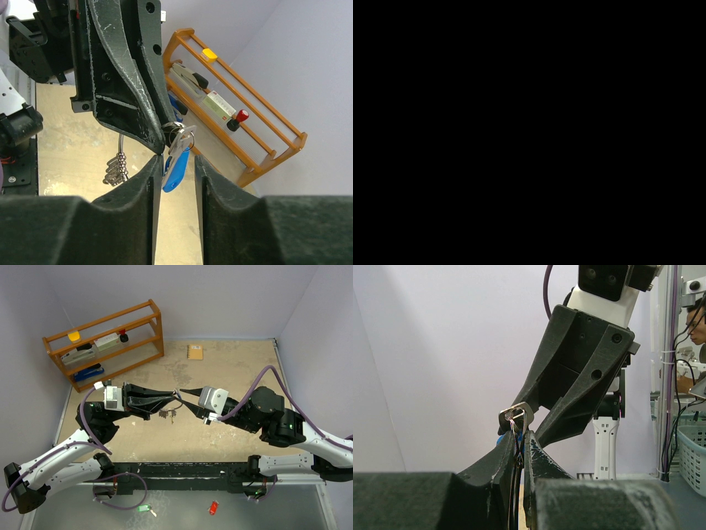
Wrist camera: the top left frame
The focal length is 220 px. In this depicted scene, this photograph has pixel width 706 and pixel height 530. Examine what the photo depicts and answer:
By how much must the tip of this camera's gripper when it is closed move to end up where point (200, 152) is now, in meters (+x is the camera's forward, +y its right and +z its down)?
(0.651, 0.078, 0.048)

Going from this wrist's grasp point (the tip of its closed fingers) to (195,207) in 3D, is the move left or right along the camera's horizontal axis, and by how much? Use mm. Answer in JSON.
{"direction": "right", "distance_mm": 49}

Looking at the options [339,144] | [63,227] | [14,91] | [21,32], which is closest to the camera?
[63,227]

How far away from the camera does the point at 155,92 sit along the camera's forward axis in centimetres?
15.5

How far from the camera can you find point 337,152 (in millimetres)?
645

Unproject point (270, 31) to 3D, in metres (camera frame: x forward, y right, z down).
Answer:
(0.828, 0.351, -0.400)

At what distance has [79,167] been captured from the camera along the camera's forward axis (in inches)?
22.74

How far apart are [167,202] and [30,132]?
0.39 m

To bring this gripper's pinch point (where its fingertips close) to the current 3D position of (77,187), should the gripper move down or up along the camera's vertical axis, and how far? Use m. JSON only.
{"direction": "down", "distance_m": 0.117}

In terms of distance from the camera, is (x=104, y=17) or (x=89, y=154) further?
(x=89, y=154)

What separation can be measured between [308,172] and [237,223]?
791mm

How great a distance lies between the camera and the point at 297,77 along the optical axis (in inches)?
29.44

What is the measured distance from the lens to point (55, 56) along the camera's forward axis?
245 mm

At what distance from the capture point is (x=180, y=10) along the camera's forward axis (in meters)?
0.68

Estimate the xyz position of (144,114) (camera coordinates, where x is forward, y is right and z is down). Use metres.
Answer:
(0.145, -0.024, -0.014)

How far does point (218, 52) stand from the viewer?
88.5 cm

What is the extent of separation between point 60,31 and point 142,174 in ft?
0.68

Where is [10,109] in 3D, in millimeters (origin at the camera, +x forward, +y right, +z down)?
(412, -327, -50)

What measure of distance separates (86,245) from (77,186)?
57.7cm

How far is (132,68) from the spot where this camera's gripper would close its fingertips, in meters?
0.07

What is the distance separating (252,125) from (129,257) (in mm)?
880

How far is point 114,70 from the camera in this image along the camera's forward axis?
174mm

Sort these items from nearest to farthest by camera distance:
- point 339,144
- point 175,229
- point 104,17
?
point 104,17 < point 175,229 < point 339,144

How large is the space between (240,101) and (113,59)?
0.75 metres

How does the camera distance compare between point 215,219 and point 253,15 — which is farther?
point 253,15

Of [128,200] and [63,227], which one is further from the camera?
[128,200]

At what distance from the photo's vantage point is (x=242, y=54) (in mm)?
935
